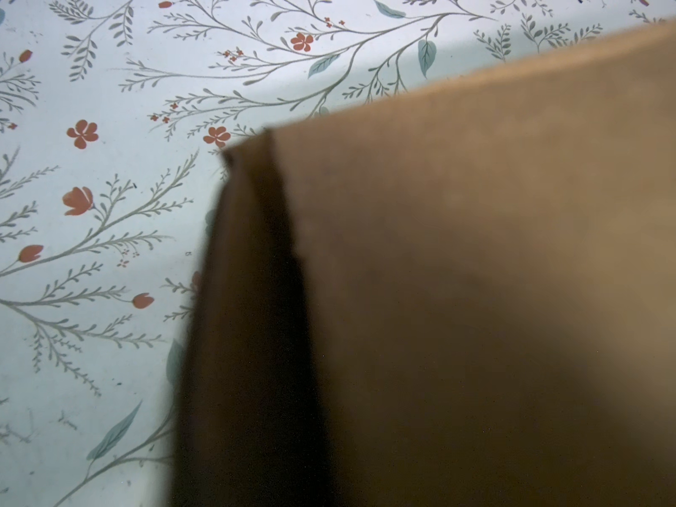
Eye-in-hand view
When the surface at column 99, row 86 and the surface at column 448, row 30 are compared by distance to the camera, the closer is the surface at column 99, row 86.
Taking depth into account, the surface at column 448, row 30 and the surface at column 311, row 54 are 11.0 cm apart.
Between the surface at column 311, row 54 and the surface at column 128, row 205, the one lying at greater depth is the surface at column 311, row 54.
Measured in 3D, the distance from the surface at column 21, row 204 to the surface at column 99, row 86 is 7.8 cm.
Of the surface at column 44, row 451 and the surface at column 21, row 204, the one with the larger depth is the surface at column 21, row 204.
The depth of the surface at column 163, row 129 is 17.4 cm.
